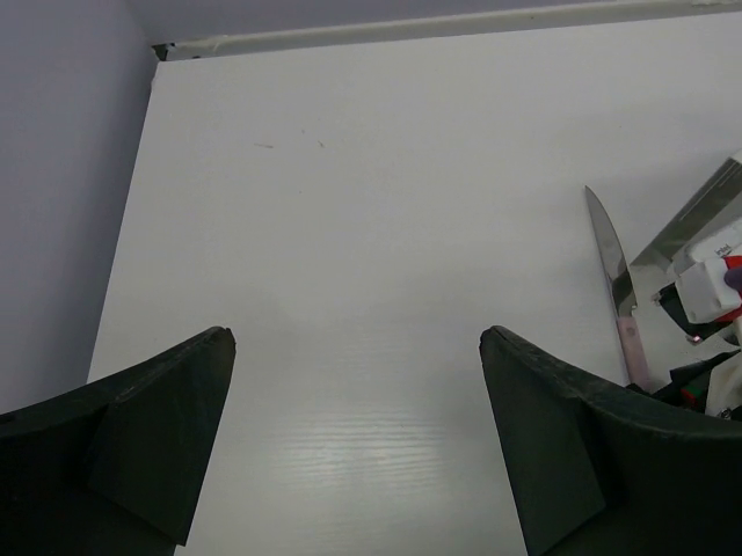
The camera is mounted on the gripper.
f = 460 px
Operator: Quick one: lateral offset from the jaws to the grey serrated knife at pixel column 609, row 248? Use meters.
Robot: Right 0.20 m
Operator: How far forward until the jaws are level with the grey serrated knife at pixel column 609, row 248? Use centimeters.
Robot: Roughly 17 cm
